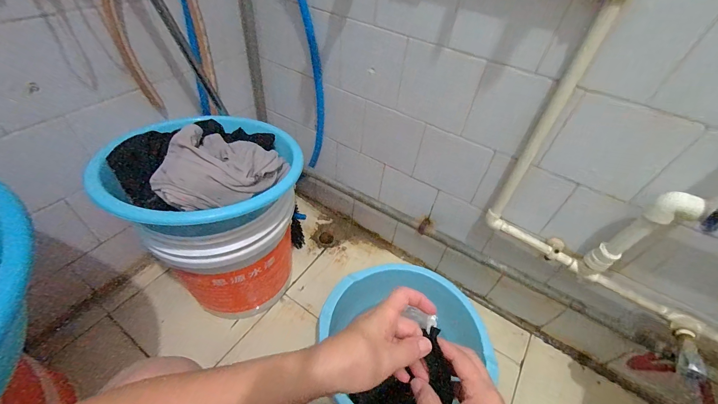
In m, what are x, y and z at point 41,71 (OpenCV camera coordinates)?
(-0.520, -0.215, 0.505)

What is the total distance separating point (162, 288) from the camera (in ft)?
2.708

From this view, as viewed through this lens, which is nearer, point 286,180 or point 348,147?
point 286,180

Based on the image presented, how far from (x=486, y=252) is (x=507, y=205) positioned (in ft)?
0.589

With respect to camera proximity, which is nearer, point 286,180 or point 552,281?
point 286,180

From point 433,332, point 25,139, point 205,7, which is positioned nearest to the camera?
point 433,332

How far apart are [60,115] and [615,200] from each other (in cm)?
98.6

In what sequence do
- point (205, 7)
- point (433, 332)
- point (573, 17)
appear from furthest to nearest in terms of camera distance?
1. point (205, 7)
2. point (573, 17)
3. point (433, 332)

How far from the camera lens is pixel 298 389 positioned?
25.7 centimetres

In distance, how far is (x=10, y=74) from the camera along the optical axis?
468 mm

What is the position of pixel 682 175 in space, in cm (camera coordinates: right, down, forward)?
(48.4, -3.9, 46.0)

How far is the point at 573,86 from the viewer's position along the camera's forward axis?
1.483 feet

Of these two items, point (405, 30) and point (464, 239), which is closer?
point (405, 30)

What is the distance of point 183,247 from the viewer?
518 millimetres

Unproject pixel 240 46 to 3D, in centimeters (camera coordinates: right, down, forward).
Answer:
(-30.7, -40.3, 79.6)

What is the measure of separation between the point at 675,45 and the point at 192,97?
2.891ft

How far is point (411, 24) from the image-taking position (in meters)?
0.552

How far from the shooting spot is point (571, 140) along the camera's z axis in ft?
1.709

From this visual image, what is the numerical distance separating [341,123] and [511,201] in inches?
17.14

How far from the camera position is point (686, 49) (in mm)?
385

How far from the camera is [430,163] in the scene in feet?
2.308

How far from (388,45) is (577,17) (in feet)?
0.999

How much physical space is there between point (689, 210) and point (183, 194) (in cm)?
70.9
